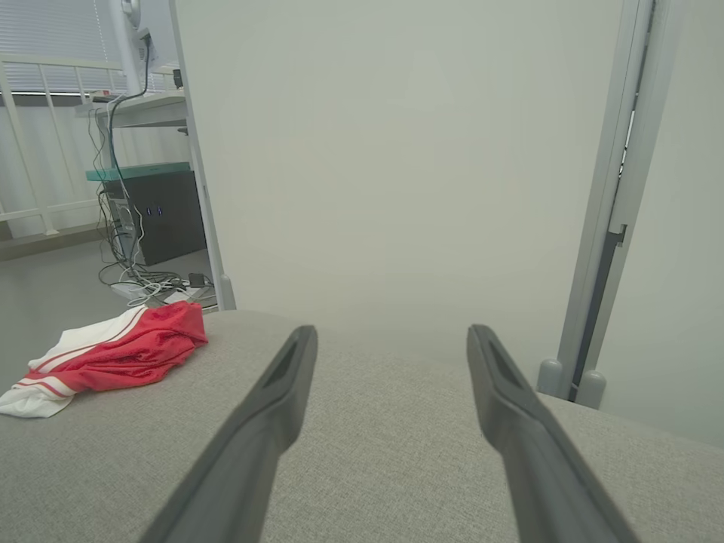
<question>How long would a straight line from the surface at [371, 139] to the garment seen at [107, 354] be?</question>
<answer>58.0 cm</answer>
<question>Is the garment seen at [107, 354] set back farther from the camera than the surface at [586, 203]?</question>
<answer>no</answer>
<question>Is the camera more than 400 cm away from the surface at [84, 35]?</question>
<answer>no</answer>
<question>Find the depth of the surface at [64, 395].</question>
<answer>39.7 cm</answer>
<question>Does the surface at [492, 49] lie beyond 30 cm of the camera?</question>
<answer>yes</answer>
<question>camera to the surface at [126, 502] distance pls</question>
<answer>27.7 cm</answer>
